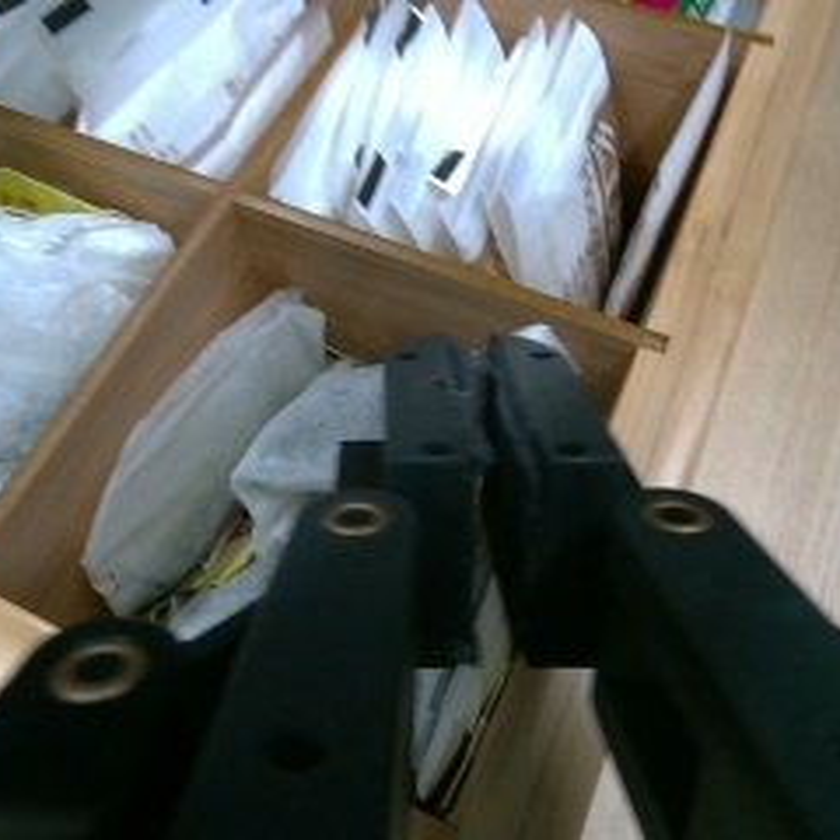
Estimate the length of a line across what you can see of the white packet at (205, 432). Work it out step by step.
Physical span ≈ 5.8 cm
Edges: (104, 592), (296, 291)
Span in pixels = √((296 - 104)² + (592 - 291)²) = 357 px
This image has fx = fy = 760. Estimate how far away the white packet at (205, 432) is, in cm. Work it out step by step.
Distance from the camera = focal length × physical span / span in pixels = 760 × 5.8 / 357 = 12.3 cm
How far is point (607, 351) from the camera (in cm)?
11.1
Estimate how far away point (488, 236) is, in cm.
12.7
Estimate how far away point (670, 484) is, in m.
0.097
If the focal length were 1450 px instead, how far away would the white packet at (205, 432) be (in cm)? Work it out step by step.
Distance from the camera = focal length × physical span / span in pixels = 1450 × 5.8 / 357 = 23.6 cm
